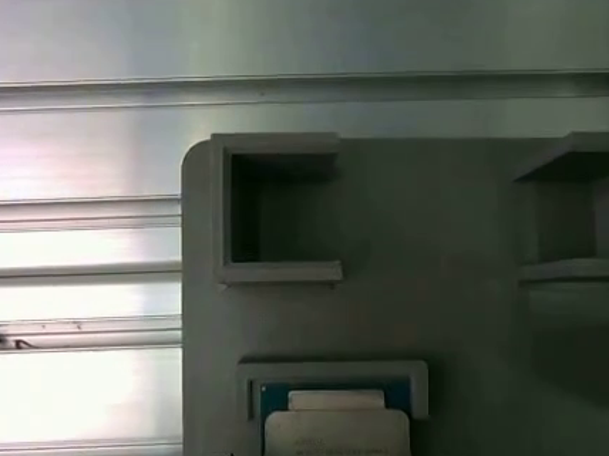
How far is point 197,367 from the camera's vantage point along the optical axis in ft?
0.580

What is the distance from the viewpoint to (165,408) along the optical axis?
0.181m

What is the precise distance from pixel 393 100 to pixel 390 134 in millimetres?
12

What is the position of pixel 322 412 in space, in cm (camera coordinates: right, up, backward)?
(0.5, -5.4, -16.2)

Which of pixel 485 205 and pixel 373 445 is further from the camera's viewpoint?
pixel 485 205

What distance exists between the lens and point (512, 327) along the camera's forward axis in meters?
0.181

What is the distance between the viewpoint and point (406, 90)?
19.6 cm

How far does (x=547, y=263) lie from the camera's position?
0.544ft

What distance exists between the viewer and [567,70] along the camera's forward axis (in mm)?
196

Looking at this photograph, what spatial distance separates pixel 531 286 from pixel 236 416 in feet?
0.341

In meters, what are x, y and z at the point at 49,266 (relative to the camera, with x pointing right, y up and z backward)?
(-0.085, -0.013, -0.186)

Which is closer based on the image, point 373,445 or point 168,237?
point 373,445

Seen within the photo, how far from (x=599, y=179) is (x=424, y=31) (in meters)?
0.076

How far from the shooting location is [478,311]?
18.1 centimetres

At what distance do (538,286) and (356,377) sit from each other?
68 mm

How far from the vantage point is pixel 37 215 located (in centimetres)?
18.8

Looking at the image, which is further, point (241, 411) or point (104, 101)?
point (104, 101)

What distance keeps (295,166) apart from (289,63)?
0.050 metres

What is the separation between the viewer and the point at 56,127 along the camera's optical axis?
0.190 metres

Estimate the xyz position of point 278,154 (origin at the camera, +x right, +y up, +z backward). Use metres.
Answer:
(-0.007, 0.019, -0.150)

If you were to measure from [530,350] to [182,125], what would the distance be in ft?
0.448
